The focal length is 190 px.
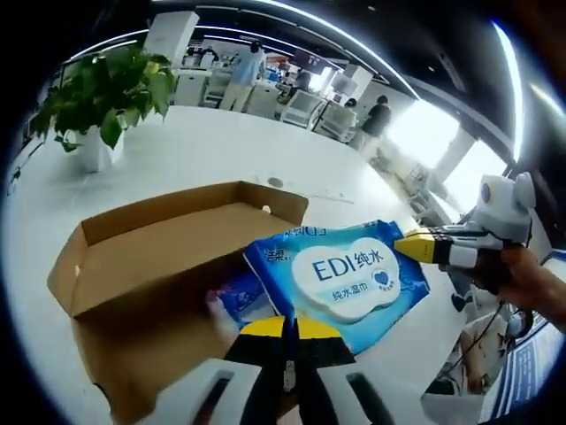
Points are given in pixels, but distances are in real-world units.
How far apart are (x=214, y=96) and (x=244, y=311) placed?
3.010 meters

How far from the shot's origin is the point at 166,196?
23.5 cm

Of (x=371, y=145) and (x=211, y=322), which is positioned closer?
(x=211, y=322)

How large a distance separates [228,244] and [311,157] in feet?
1.874

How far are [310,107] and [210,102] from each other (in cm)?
149.7

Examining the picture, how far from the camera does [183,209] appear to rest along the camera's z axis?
0.261 m

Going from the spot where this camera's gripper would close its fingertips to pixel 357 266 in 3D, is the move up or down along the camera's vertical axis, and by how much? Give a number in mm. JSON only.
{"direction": "up", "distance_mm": 21}

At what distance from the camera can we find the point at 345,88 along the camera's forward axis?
2.499 meters

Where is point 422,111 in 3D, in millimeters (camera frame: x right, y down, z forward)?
(3210, -2941, 3017)

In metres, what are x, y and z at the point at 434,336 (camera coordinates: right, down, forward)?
(0.373, 0.277, 0.318)

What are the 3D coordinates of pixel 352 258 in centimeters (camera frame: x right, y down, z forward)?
(5.1, 2.3, 15.2)

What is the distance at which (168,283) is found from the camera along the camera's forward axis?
14.1 centimetres

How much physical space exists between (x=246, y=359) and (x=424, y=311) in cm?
50.5

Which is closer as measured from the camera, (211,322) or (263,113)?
(211,322)

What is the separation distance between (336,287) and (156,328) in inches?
8.41

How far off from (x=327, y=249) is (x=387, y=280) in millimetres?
62

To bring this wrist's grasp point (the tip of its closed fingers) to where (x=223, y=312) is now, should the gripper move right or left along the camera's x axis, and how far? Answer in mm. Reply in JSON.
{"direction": "left", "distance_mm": 71}

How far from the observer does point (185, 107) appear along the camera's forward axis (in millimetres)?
607

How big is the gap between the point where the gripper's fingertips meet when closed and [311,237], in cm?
5.7

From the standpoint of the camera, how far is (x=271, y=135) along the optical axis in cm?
66.2

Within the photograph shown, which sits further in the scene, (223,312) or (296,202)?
(296,202)

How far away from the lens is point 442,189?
111.18 inches

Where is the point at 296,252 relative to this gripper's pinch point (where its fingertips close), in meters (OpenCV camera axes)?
(0.006, -0.033, 0.020)

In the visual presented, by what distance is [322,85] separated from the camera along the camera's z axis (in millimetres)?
2837

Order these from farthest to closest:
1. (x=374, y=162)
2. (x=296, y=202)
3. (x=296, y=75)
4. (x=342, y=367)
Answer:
(x=374, y=162) > (x=296, y=75) > (x=296, y=202) > (x=342, y=367)

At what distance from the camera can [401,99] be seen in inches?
133.59

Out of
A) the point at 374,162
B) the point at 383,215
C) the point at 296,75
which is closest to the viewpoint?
the point at 383,215
